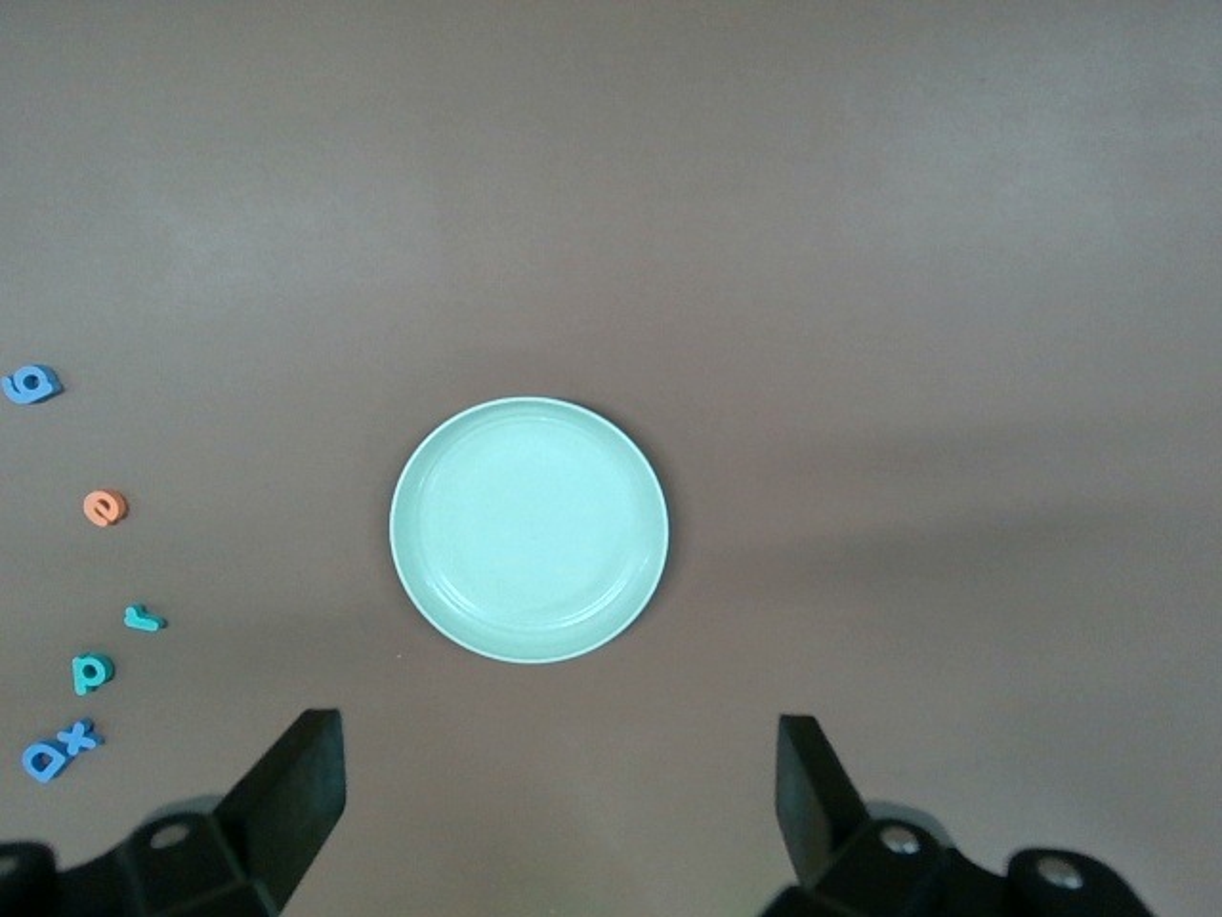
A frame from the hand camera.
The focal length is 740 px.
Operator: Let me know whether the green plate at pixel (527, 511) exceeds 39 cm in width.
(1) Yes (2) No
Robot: 2
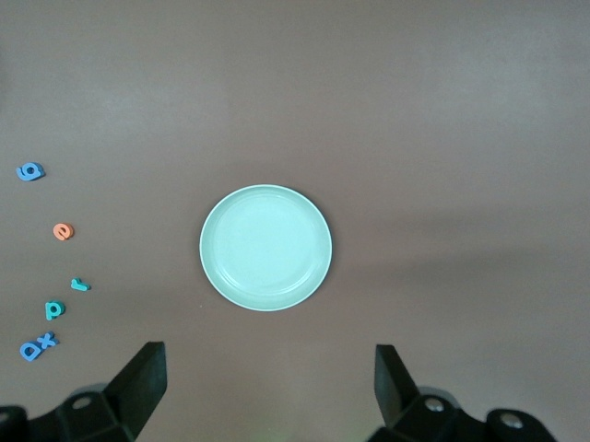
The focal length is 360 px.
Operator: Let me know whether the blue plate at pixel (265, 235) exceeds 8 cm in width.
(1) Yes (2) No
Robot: 1
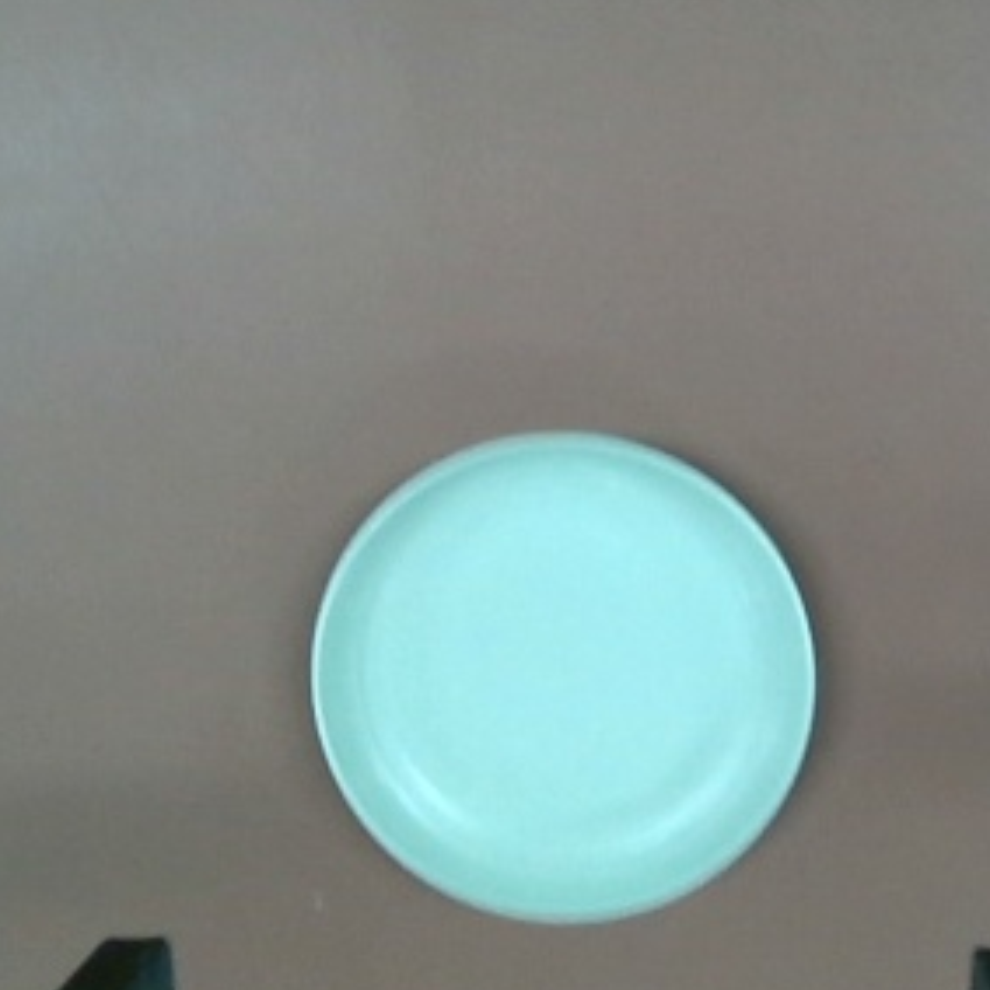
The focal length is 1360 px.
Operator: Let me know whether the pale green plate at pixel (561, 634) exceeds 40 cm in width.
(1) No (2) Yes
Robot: 1
